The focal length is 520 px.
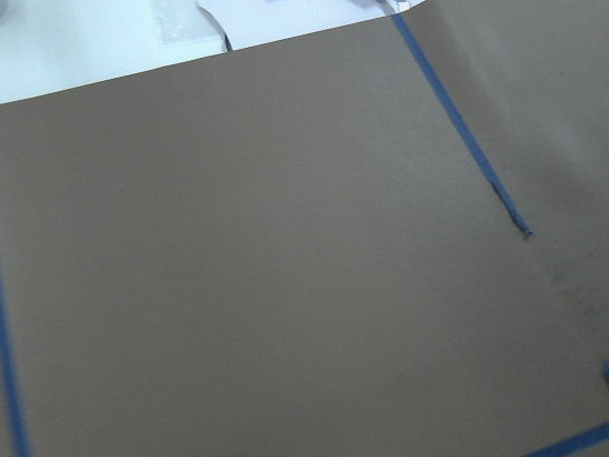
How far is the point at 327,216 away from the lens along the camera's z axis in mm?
403

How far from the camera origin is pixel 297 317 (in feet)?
1.211

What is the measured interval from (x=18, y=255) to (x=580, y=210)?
0.436 meters

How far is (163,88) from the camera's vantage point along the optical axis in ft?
1.449

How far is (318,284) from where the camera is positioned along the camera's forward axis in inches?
14.97

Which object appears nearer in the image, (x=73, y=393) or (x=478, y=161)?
(x=73, y=393)

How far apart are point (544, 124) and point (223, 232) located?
0.293 metres

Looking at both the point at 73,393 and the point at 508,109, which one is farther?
the point at 508,109

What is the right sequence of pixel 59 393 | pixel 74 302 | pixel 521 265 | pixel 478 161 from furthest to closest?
pixel 478 161 > pixel 521 265 > pixel 74 302 > pixel 59 393

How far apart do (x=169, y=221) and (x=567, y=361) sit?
0.306m

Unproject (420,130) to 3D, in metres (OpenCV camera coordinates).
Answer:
(0.099, -0.084, 0.444)

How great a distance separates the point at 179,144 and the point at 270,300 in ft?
0.496

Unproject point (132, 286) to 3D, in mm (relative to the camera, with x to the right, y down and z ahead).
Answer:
(-124, 42, 369)

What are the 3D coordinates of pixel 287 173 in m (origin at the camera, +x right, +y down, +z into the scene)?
(-0.014, -0.044, 0.416)

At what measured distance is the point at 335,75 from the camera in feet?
1.512

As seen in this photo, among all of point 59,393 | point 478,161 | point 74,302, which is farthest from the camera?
point 478,161

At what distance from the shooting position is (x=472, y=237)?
1.330 feet

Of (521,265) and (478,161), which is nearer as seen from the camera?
(521,265)

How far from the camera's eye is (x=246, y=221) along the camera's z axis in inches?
15.63

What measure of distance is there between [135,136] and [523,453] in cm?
36.7

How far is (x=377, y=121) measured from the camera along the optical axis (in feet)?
1.458

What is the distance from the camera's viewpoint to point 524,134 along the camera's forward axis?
450 mm

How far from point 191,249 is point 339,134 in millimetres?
157
